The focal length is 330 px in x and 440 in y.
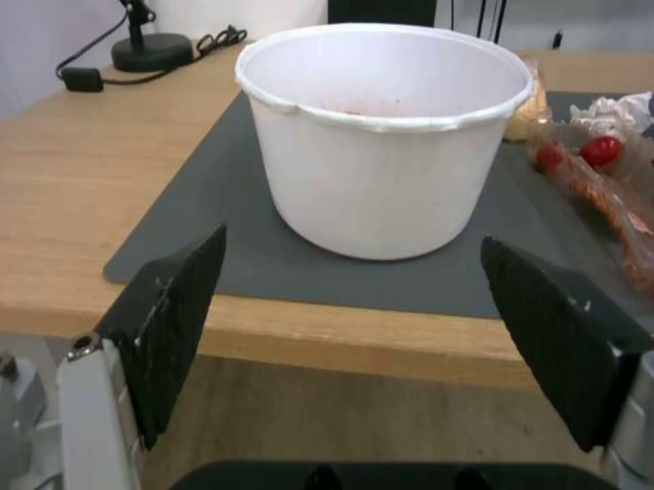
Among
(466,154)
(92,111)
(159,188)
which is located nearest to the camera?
(466,154)

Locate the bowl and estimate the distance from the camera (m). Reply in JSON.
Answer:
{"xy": [381, 157], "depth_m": 0.195}

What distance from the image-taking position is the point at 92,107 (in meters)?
0.472

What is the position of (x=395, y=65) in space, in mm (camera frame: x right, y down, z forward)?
(73, -146, 356)

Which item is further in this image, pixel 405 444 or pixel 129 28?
pixel 405 444

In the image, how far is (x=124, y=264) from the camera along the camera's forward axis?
248mm

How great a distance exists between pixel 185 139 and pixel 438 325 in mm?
333

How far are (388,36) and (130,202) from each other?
288mm

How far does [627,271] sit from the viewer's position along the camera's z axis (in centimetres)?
22.8

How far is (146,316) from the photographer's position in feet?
0.257

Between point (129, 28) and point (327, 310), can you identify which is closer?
point (327, 310)

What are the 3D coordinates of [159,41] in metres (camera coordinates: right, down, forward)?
(-0.323, -0.294, 0.631)

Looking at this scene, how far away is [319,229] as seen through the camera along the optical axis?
0.248 meters

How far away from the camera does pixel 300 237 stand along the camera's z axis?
0.888ft

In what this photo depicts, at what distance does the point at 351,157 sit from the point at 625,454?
0.156 m

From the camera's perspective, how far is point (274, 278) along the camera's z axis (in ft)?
0.788

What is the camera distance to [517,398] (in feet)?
3.435

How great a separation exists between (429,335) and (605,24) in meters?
3.481
